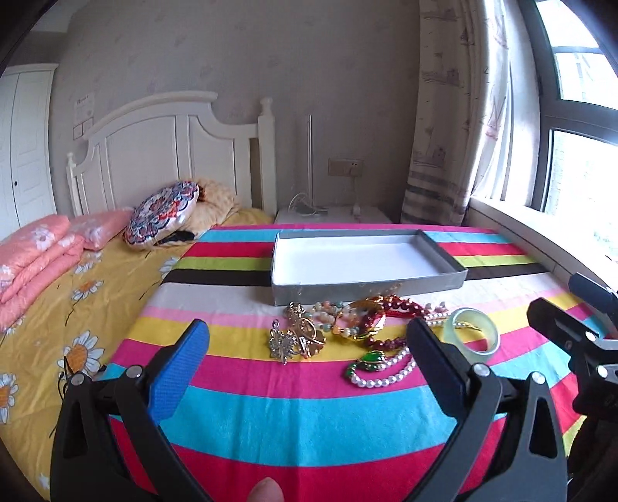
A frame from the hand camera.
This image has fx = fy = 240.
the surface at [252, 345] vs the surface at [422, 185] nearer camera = the surface at [252, 345]
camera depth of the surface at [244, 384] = 19.6 centimetres
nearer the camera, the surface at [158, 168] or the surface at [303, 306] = the surface at [303, 306]
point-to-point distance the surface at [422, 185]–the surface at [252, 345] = 90.6 centimetres
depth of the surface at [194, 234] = 83.9 centimetres
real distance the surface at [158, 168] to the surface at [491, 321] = 146.4 centimetres
